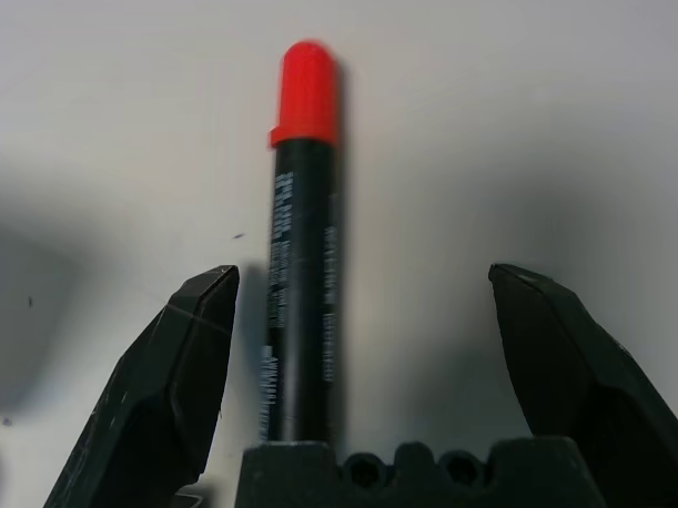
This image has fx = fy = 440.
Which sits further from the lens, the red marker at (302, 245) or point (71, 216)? point (71, 216)
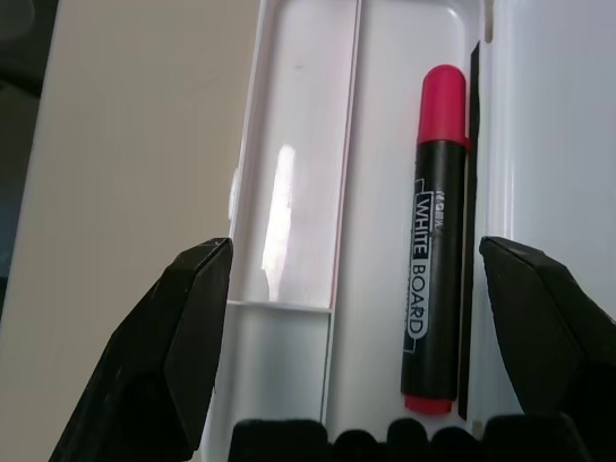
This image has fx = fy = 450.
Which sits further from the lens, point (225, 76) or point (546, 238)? point (225, 76)
